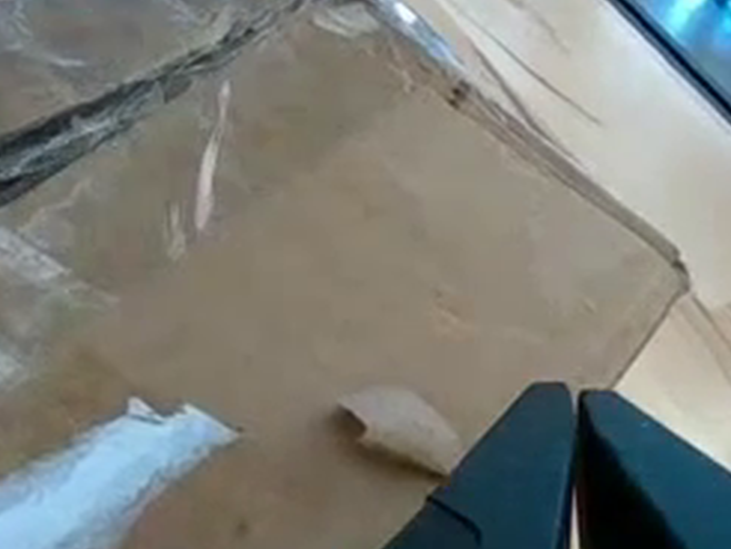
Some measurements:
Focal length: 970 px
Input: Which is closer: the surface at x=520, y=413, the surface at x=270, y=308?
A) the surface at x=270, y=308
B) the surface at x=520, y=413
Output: B)
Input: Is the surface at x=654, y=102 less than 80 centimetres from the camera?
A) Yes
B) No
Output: A)
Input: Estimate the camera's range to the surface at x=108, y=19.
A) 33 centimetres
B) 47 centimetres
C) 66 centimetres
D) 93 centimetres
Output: A)
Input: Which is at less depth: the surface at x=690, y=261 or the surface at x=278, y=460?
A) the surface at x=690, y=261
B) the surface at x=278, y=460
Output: B)
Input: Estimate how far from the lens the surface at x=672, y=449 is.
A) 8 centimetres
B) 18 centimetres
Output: A)
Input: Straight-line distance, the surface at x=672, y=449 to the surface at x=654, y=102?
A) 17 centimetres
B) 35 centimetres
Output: B)
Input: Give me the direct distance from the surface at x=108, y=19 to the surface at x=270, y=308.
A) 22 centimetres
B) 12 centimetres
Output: B)
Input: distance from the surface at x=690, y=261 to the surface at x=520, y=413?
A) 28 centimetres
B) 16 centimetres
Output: A)
